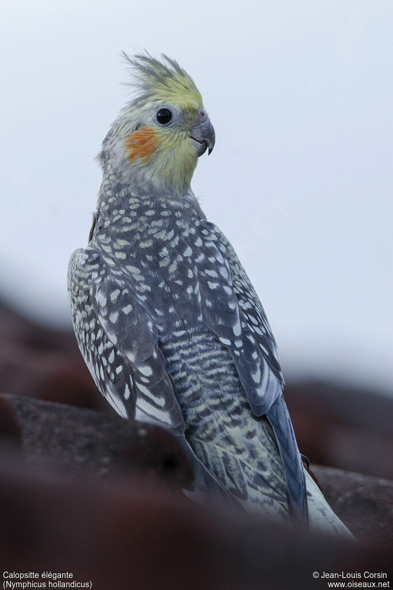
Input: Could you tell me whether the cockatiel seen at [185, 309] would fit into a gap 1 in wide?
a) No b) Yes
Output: a
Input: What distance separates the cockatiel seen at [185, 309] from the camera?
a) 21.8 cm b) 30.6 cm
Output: b
